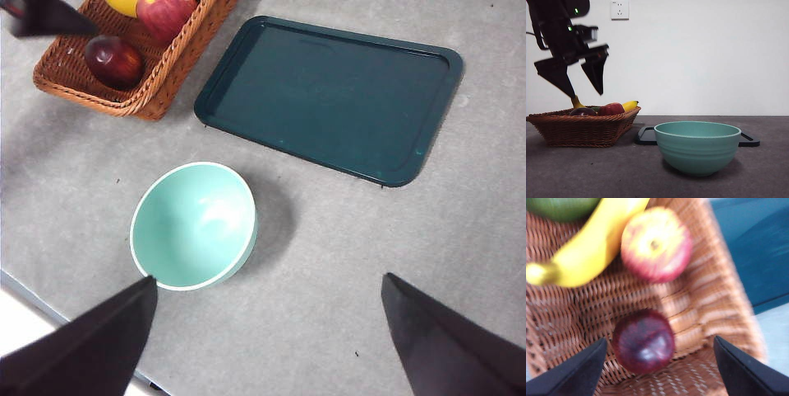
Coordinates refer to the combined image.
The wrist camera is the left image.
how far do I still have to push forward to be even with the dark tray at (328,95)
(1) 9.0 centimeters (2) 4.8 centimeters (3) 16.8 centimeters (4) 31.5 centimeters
4
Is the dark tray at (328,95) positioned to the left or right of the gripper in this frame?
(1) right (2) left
1
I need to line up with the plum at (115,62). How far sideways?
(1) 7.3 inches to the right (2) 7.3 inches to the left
2
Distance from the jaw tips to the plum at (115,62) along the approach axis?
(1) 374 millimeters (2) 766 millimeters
1
